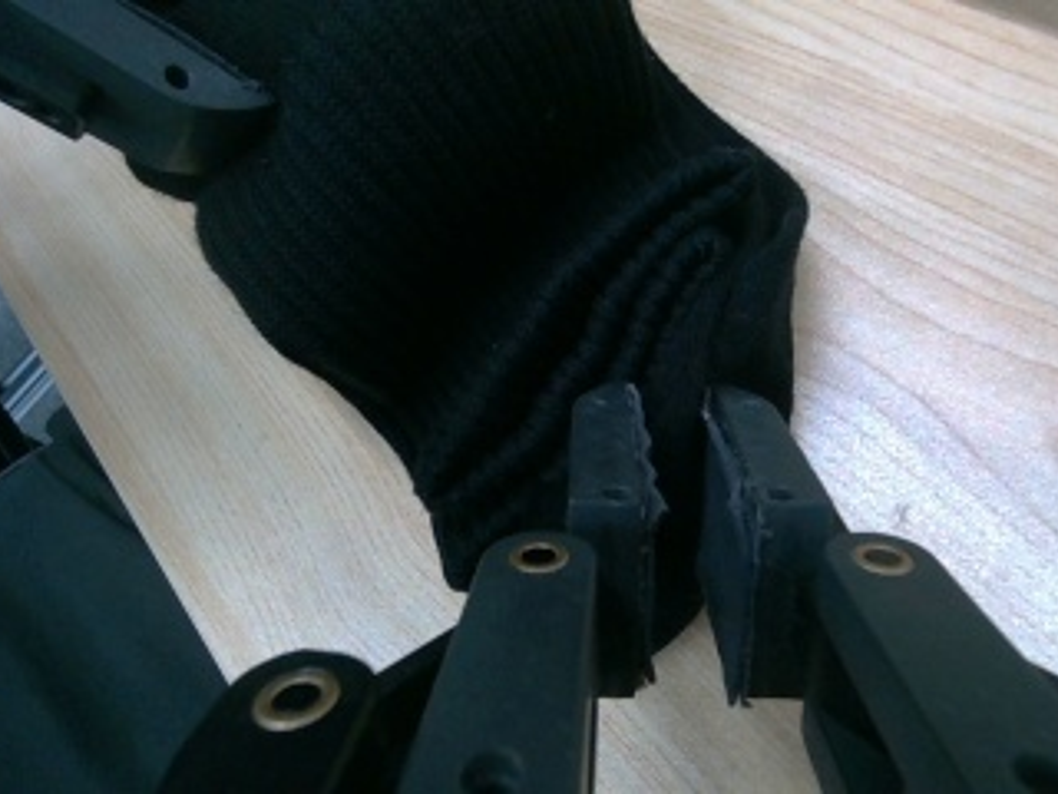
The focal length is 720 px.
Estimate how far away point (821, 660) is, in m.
0.064
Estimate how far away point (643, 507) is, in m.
0.065
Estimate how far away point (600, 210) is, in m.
0.113
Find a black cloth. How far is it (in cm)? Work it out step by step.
Location: (500, 229)
Endpoints: (252, 317), (788, 317)
Size in the image = 788 - 252 = 536 px
Physical size ≈ 7.8 cm
Depth = focal length · physical size / size in the image = 720 · 7.8 / 536 = 10.5 cm
